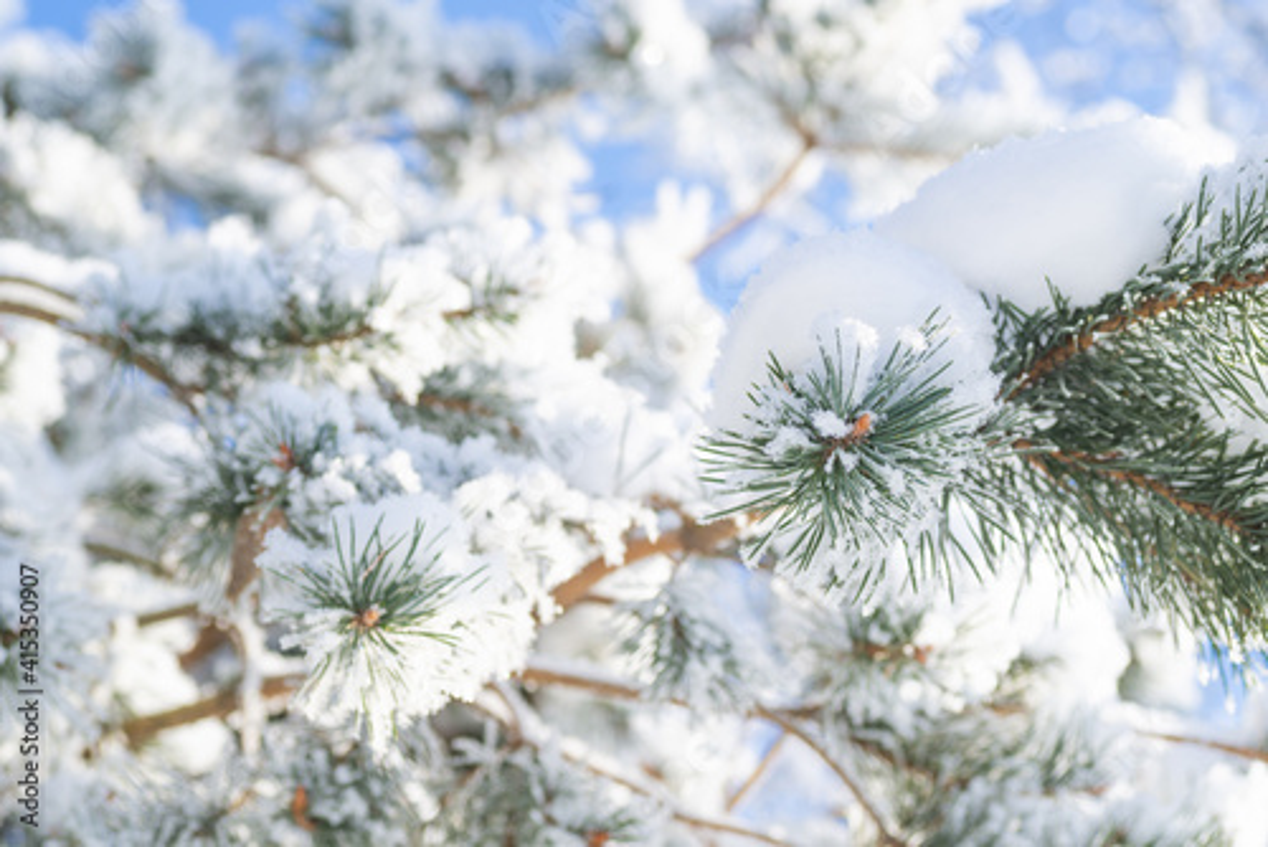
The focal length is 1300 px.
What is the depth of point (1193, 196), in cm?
41.6
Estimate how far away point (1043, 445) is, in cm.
42.2
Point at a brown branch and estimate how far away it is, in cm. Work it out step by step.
Location: (1127, 480)
Edge pixels: (1013, 442), (1243, 528)
Apparent size = √((1243 - 1013)² + (528 - 442)²) = 246 px
Real size ≈ 8.1 cm
Distance = focal length · real size / apparent size = 1300 · 8.1 / 246 = 42.8 cm
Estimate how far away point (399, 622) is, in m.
0.42
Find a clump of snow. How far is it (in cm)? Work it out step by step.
Location: (1058, 209)
Edge pixels: (878, 232), (1228, 155)
Apparent size = √((1228 - 878)² + (232 - 155)²) = 358 px
Real size ≈ 11.8 cm
Distance = focal length · real size / apparent size = 1300 · 11.8 / 358 = 42.8 cm
